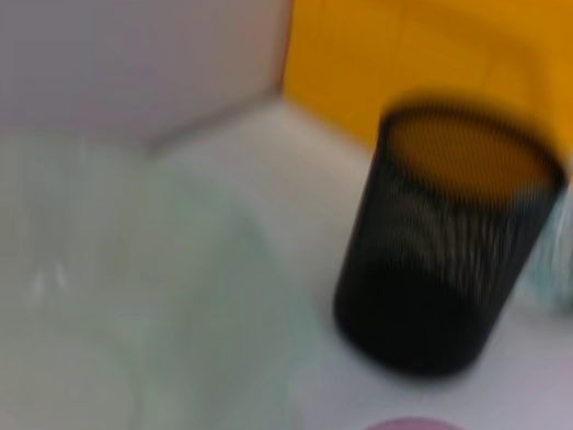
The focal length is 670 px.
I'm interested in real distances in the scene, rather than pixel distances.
Distance (point (49, 319), point (183, 346)) - 0.060 m
estimated 3D distance, point (203, 31) to point (451, 129) - 0.167 m
point (49, 319)-point (203, 31) closer to camera - point (49, 319)
point (91, 281) depth - 0.310 m
point (422, 133) depth - 0.305 m
depth of point (335, 405) - 0.294 m
camera depth of point (451, 129) - 0.309 m
distance camera to point (183, 346) - 0.295 m
